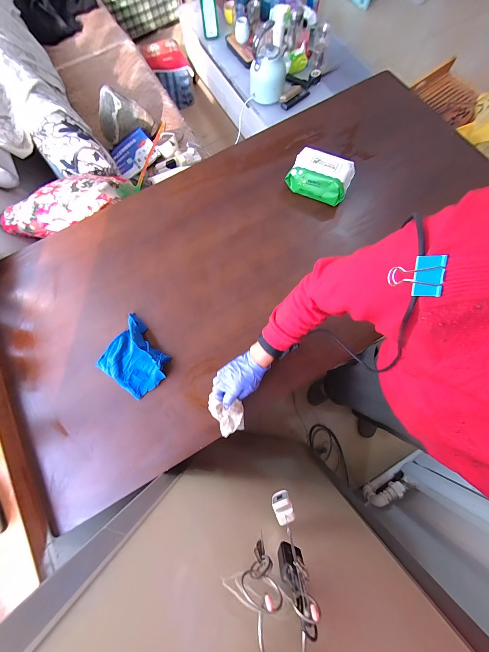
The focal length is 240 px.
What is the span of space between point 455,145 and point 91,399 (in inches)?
54.10

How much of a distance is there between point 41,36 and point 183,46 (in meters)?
0.942

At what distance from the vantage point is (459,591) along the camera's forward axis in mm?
604

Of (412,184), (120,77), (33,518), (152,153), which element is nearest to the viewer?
(33,518)

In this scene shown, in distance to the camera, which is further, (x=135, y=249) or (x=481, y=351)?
(x=135, y=249)

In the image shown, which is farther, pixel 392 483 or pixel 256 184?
pixel 392 483

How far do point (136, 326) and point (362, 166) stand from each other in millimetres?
860

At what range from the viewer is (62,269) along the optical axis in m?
0.732

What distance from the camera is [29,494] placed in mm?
550

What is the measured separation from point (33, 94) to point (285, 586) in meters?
1.612

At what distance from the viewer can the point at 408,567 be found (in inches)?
14.69

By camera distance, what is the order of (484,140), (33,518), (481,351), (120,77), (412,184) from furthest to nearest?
(120,77)
(484,140)
(412,184)
(33,518)
(481,351)

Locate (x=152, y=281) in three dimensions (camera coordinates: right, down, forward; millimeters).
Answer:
(-264, -127, 686)

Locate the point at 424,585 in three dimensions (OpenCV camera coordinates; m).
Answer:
(0.254, 0.366, 0.337)

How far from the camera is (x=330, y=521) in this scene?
0.475 m

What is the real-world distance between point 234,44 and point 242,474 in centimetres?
215.3

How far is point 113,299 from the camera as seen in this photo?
69.0 cm

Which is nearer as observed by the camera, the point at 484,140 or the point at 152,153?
the point at 484,140

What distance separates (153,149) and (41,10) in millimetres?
1278

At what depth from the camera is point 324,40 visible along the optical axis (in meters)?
1.319

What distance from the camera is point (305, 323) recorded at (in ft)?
1.543

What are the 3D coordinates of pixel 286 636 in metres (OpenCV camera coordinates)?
(0.041, 0.302, 0.232)

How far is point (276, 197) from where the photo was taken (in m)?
0.765
